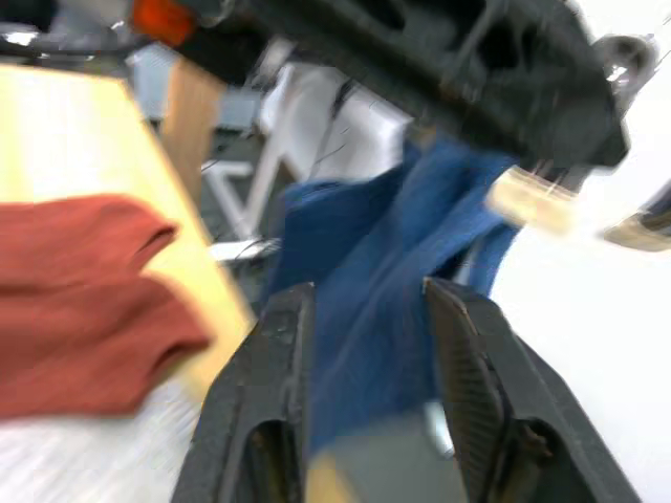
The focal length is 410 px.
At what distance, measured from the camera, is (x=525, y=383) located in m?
0.062

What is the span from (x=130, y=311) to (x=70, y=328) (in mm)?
36

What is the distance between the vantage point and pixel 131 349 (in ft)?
0.837

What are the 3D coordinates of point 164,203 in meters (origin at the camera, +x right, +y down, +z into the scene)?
(-0.167, -0.041, 0.396)

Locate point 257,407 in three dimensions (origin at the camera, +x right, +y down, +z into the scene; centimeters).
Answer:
(-1.2, 2.4, 6.0)

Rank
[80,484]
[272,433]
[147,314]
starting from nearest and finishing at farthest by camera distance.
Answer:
[272,433]
[80,484]
[147,314]

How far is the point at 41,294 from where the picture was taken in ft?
0.859

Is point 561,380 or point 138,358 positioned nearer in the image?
point 561,380

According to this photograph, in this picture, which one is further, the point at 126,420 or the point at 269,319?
the point at 126,420

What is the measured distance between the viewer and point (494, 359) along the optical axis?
6.6 centimetres

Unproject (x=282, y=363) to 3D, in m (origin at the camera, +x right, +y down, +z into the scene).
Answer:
(-0.009, 0.019, 0.067)

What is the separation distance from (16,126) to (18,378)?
0.296 meters

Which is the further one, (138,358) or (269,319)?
(138,358)

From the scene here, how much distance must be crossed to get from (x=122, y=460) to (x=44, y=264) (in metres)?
0.148

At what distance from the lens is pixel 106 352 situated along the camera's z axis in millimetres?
248

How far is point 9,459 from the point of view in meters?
0.193

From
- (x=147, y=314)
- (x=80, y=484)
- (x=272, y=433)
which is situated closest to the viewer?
(x=272, y=433)

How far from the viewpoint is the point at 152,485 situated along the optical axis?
0.210 metres

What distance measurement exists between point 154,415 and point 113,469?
0.113 ft

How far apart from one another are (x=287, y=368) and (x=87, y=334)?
238 millimetres

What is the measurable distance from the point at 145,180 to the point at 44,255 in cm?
14.8

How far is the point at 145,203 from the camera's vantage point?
1.186ft

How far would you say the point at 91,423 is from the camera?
219mm
